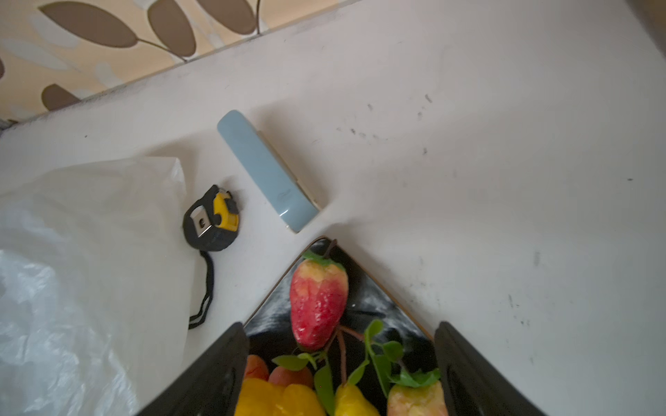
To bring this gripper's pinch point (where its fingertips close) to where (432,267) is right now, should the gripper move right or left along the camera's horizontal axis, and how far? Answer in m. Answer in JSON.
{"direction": "right", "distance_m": 0.092}

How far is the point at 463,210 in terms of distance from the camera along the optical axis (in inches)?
9.43

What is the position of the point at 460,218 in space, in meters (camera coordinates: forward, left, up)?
(0.238, -0.123, -0.015)

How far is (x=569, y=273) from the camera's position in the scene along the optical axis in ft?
0.67

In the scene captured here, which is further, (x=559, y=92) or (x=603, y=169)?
(x=559, y=92)

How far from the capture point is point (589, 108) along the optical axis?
0.24m

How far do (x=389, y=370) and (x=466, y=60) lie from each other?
0.33 metres

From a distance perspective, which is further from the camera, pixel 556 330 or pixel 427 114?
pixel 427 114

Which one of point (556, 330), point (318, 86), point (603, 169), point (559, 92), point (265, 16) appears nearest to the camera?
point (556, 330)

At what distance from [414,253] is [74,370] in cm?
28.6

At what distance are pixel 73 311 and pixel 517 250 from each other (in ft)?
1.21

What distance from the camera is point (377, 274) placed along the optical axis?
0.24 metres

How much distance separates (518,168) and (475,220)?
6.9 centimetres

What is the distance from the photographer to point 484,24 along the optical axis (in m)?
0.30

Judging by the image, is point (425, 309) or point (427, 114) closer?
point (425, 309)

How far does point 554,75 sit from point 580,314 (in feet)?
0.76

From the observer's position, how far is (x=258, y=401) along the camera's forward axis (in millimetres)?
163

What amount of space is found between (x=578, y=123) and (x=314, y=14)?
395 millimetres

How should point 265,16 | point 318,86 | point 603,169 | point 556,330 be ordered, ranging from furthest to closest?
point 265,16, point 318,86, point 603,169, point 556,330

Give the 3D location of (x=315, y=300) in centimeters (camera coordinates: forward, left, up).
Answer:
(19.6, 2.1, -7.7)

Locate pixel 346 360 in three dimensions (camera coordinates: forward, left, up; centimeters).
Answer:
(20.1, -0.6, -12.7)

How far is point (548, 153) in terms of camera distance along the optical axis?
0.24 meters

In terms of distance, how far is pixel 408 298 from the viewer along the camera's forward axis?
0.23m

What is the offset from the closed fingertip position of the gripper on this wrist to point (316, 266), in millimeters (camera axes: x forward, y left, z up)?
(112, 20, -2)

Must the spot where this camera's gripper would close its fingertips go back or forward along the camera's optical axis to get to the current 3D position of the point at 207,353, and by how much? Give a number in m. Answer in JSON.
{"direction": "back", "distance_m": 0.021}

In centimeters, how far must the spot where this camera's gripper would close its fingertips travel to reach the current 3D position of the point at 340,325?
14.6

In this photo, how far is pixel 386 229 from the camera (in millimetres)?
253
